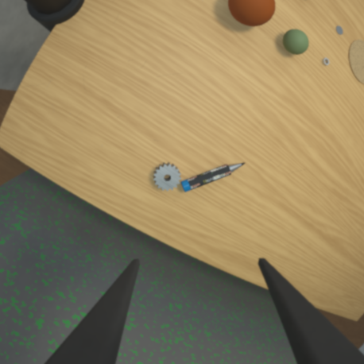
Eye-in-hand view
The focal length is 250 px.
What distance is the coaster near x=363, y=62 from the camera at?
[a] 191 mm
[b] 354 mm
b
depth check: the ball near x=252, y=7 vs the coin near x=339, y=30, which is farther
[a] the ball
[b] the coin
b
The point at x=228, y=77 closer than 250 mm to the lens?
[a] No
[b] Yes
a
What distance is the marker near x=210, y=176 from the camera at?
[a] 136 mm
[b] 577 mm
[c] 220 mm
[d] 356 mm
d
